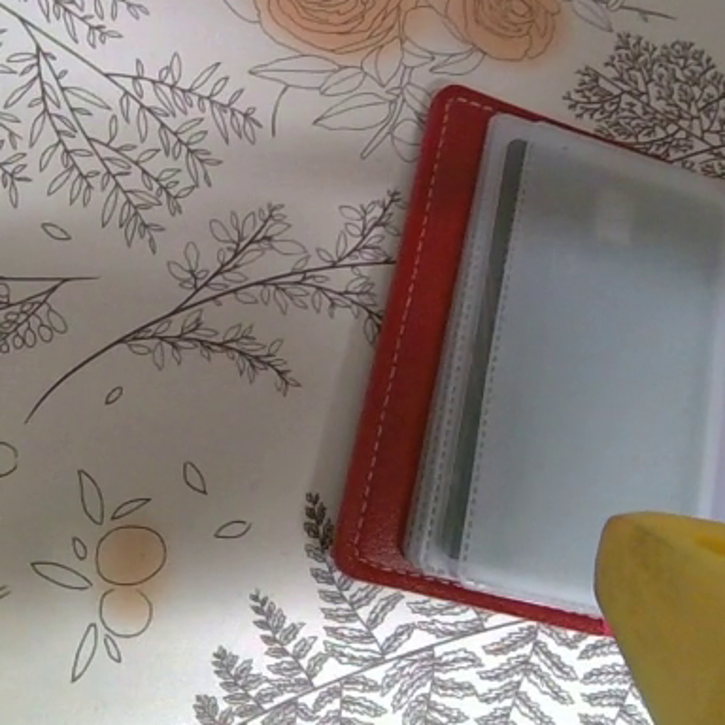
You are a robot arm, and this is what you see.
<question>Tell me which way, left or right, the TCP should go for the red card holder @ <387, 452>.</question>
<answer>Right</answer>
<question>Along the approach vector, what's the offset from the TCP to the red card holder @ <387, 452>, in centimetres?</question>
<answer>4.8 cm</answer>
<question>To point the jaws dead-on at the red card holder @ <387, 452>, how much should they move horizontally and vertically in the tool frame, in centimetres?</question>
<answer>Right 2.1 cm, down 2.5 cm</answer>
